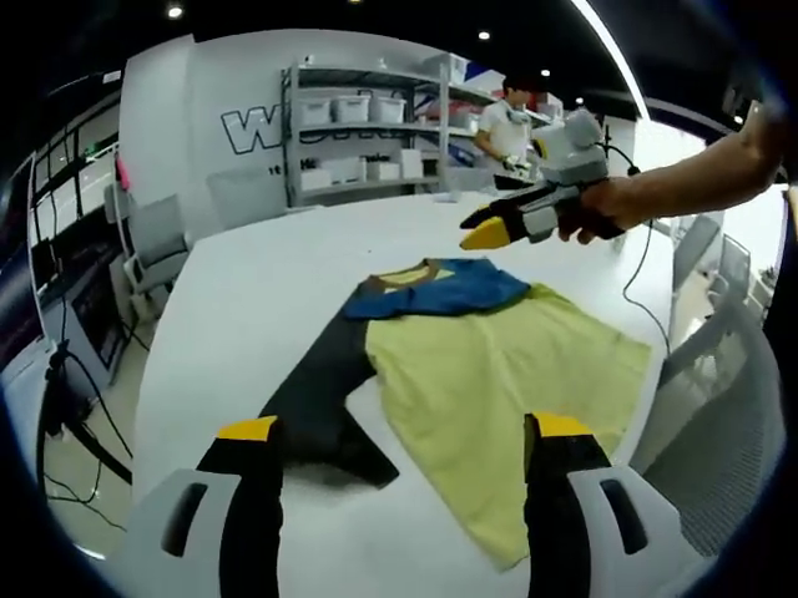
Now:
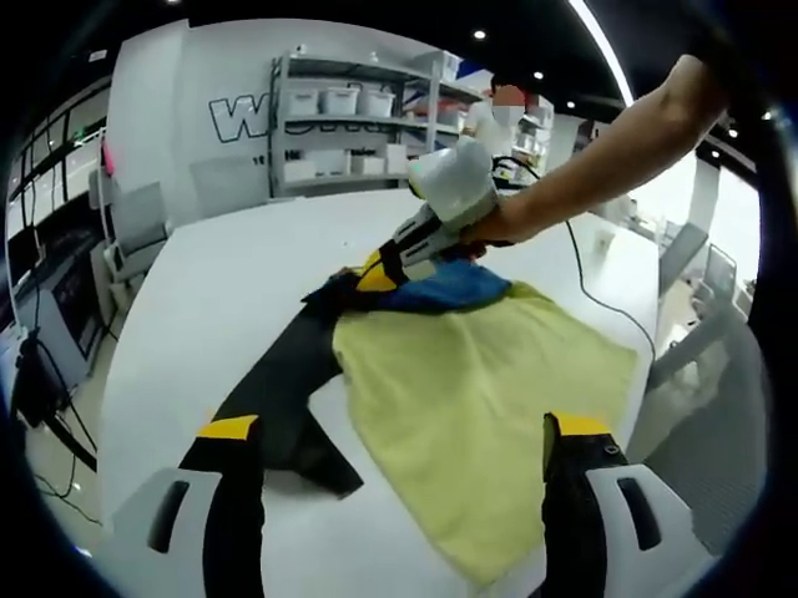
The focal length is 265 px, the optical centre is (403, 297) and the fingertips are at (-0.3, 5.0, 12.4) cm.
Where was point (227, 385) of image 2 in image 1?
[269, 389]
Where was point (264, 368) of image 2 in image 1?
[303, 371]
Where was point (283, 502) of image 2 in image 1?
[324, 494]
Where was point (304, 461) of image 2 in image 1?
[345, 455]
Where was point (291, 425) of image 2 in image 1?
[330, 422]
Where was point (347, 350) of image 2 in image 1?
[379, 353]
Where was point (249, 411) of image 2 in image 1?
[272, 412]
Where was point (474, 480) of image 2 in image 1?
[499, 467]
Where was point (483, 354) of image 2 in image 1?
[505, 352]
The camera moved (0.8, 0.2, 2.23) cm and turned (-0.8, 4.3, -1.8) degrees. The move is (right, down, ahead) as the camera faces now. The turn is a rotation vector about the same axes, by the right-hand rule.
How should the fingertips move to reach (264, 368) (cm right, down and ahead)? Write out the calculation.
Same point in image 1: (303, 371)
Lens distortion: too large to triangulate
Estimated depth ≈ 23.7 cm
Right of the camera ≈ -14.2 cm
Down from the camera ≈ 7.2 cm
Offset = (right, down, depth) − fingertips = (-14.2, 7.2, 23.7) − (-0.3, 5.0, 12.4) = (-13.9, 2.2, 11.3) cm
Between the fingers? no
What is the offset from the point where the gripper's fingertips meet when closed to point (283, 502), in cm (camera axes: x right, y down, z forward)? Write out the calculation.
Same point in image 1: (324, 494)
Lens distortion: too large to triangulate
Estimated depth ≈ 13.4 cm
Right of the camera ≈ -8.8 cm
Down from the camera ≈ 14.9 cm
Offset = (right, down, depth) − fingertips = (-8.8, 14.9, 13.4) − (-0.3, 5.0, 12.4) = (-8.5, 9.9, 1.0) cm
Between the fingers? no
